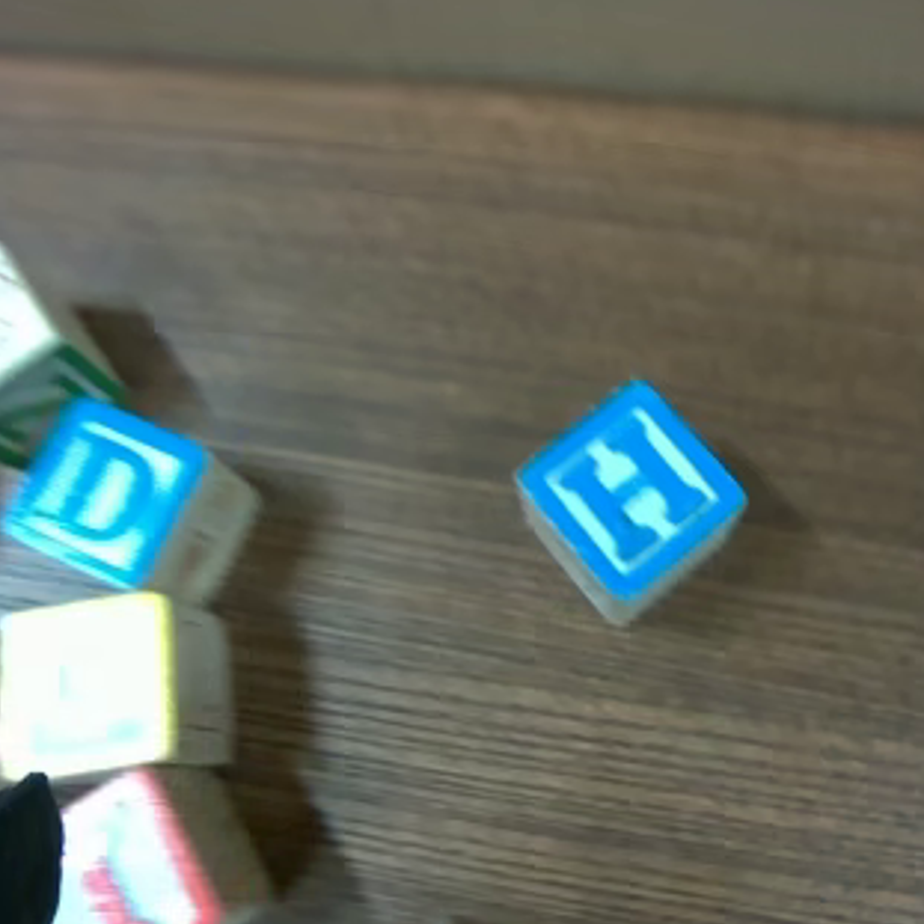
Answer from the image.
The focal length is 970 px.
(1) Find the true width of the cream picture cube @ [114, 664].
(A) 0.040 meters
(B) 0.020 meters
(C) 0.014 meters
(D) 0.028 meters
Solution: A
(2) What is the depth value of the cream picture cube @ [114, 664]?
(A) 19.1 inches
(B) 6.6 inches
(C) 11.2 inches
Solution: B
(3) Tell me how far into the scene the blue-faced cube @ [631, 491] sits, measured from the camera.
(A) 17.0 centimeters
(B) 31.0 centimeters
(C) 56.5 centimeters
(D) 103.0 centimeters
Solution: A
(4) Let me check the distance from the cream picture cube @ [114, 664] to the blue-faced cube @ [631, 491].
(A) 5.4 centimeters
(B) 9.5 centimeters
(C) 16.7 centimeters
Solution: B
